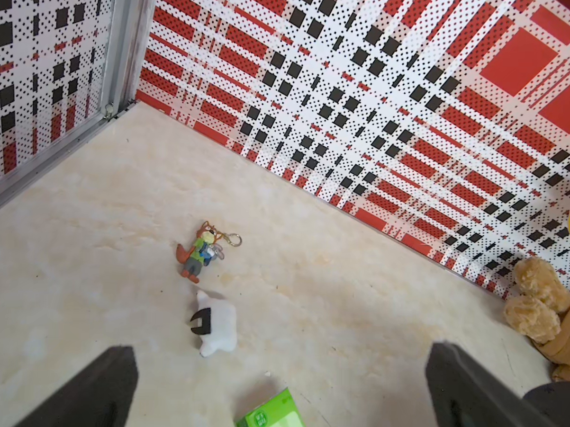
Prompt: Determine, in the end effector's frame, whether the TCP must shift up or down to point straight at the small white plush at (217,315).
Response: The gripper should go down.

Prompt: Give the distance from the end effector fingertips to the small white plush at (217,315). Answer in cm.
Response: About 26.0 centimetres.

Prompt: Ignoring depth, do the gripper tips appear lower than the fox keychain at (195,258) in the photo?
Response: Yes.

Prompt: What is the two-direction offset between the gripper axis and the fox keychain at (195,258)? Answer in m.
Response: It's 0.099 metres to the left and 0.159 metres down.

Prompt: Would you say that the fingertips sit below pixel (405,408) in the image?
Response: No.

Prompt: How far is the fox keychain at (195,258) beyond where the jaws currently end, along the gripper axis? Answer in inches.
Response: I'd say 9.3 inches.

